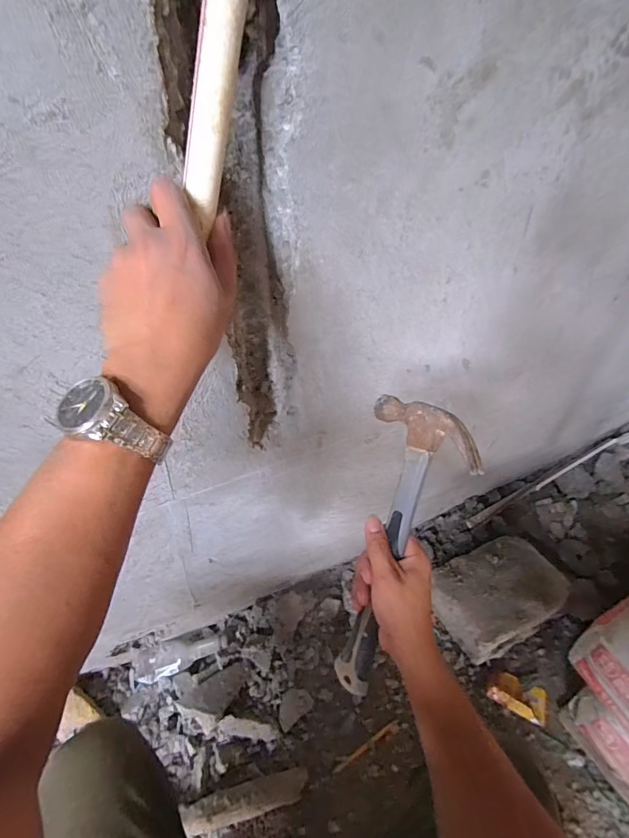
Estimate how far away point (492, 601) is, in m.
0.892
